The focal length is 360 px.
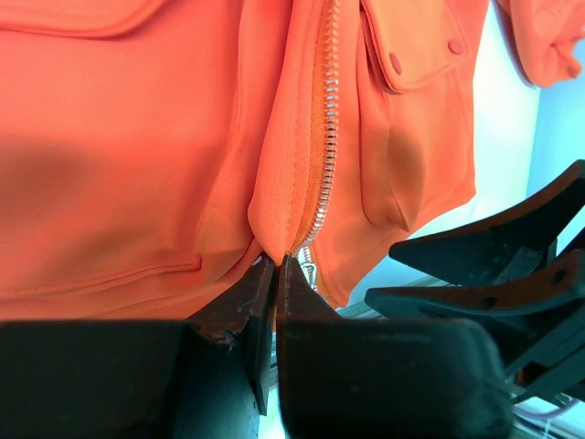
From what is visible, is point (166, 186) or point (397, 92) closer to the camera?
point (166, 186)

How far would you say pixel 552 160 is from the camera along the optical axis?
620 millimetres

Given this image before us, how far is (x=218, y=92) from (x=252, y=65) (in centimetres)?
2.1

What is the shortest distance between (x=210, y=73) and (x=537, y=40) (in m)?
0.467

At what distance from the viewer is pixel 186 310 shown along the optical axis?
0.184m

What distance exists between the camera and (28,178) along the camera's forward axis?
0.132 metres

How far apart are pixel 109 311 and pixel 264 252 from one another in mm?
83

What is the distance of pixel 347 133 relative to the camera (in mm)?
247

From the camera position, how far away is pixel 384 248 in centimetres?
31.7

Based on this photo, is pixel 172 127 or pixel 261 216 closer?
pixel 261 216

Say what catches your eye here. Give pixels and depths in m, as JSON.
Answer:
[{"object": "teeth", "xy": [326, 137], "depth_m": 0.142}]

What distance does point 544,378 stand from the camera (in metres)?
0.169

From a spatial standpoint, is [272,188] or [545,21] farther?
[545,21]

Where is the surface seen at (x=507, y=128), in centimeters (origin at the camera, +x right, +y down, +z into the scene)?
(30.3, -13.2, 50.0)

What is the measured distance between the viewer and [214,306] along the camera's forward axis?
0.089m

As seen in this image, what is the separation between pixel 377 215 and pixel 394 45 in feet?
0.411

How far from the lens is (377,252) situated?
0.312 meters

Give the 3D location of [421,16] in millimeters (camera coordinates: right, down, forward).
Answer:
(100, -159, 274)
